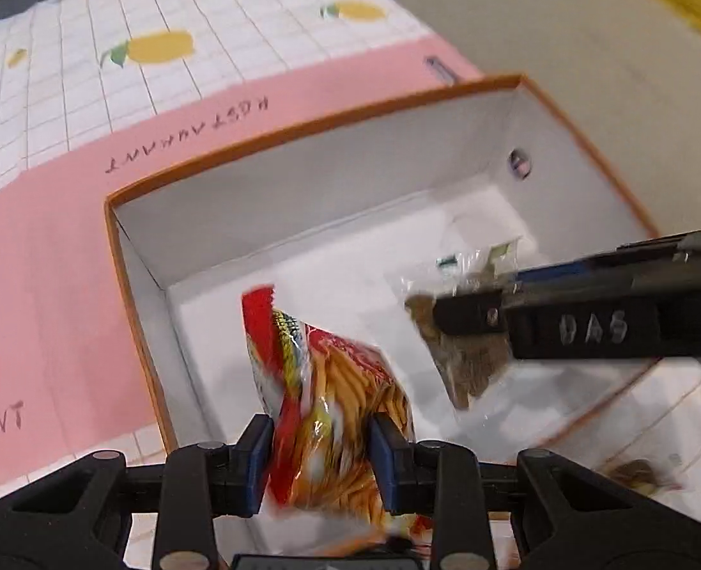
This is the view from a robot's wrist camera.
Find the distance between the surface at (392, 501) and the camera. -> It's roughly 10.0 centimeters from the lens.
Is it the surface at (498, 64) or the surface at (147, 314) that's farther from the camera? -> It would be the surface at (498, 64).
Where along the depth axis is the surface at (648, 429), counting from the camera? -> 30.2 centimeters, roughly.
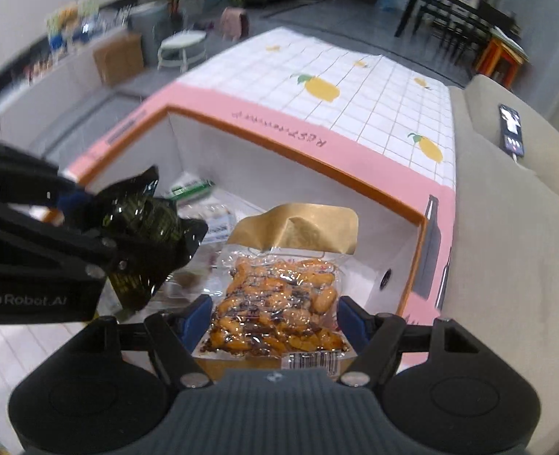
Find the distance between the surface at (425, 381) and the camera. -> It's roughly 5.1 centimeters from the lens.
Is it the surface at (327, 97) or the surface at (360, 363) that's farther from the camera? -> It would be the surface at (327, 97).
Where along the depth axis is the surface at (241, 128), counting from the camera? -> 25.2 centimeters, roughly.
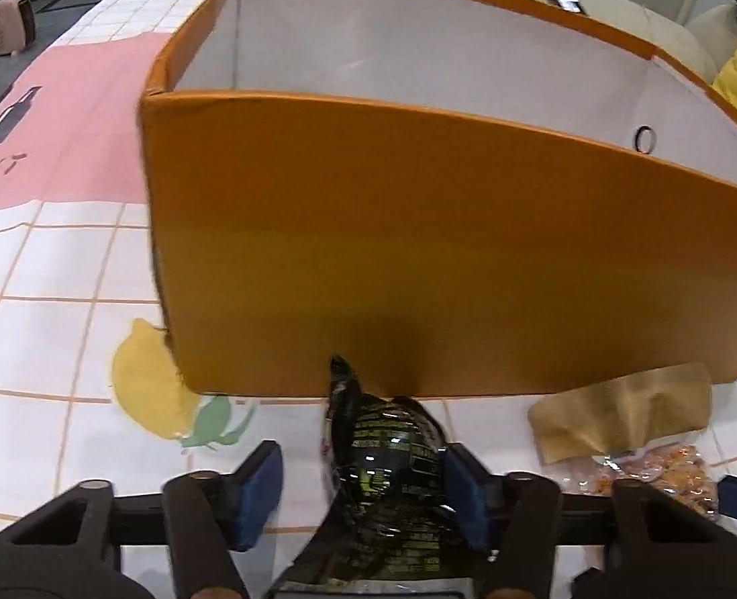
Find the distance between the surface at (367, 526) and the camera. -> It's roughly 12.3 centimeters from the lens.
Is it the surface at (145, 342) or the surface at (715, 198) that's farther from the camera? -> It would be the surface at (145, 342).
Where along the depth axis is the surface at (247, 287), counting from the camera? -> 13.4 centimeters, roughly.
